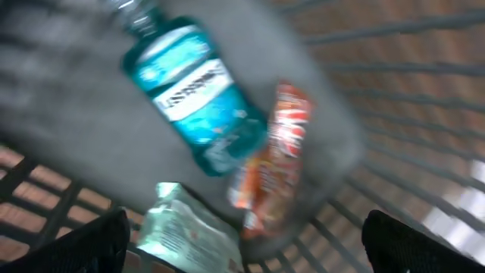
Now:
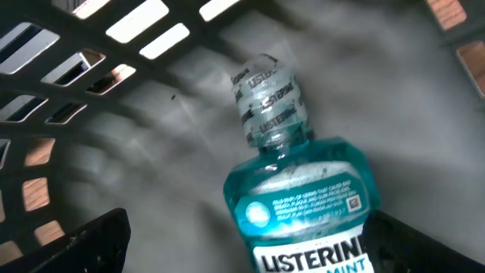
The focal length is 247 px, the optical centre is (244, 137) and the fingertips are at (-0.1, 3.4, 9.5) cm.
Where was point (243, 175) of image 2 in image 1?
[131, 52]
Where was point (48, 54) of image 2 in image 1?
out of view
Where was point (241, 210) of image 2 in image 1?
[137, 75]
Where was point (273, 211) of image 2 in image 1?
[157, 68]
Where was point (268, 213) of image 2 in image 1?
[155, 71]
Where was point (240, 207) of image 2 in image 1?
[136, 74]
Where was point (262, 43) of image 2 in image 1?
out of view
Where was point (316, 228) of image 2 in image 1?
[187, 68]
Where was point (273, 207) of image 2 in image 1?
[155, 65]
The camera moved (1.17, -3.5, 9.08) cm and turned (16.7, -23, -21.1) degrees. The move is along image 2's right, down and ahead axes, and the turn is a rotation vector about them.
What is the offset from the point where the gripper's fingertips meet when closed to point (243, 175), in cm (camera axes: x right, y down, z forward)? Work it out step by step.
Match in image 1: (131, 52)
Lens distortion: small
Corrected for the turn = (131, 52) rotated by (-16.7, 23, 21.1) degrees = (259, 117)
Parallax in y = 117 - 175 = -58 px
Pixels from centre = 117 - 137 = -20 px
Depth = (focal length * move down - pixels from centre * move ahead) / parallax = (247 * (-3.5) - (-20) * 9.08) / (-58) = (-864.5 - (-181.6)) / (-58) = -682.9 / (-58) = 11.8 cm
Right of the camera = (x - centre x) * depth / focal length = (243 - 244) * 11.8 / 247 = 0.0 cm
Down from the camera = (y - centre y) * depth / focal length = (175 - 137) * 11.8 / 247 = 1.8 cm
Offset = (right, down, depth) - fingertips = (0.0, 1.8, 11.8) - (-0.1, 3.4, 9.5) = (0.1, -1.6, 2.3) cm
If I closed now, would that point be between the fingertips? no
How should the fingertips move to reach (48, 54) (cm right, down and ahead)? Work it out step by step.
Match in image 1: out of view, so can't triangulate
Depth by eye ≈ 9.0 cm
Right of the camera = (x - centre x) * depth / focal length = (48 - 244) * 9.0 / 247 = -7.1 cm
Down from the camera = (y - centre y) * depth / focal length = (54 - 137) * 9.0 / 247 = -3.0 cm
Offset = (right, down, depth) - fingertips = (-7.1, -3.0, 9.0) - (-0.1, 3.4, 9.5) = (-7.0, -6.4, -0.5) cm
If I closed now, would that point be between the fingertips? no
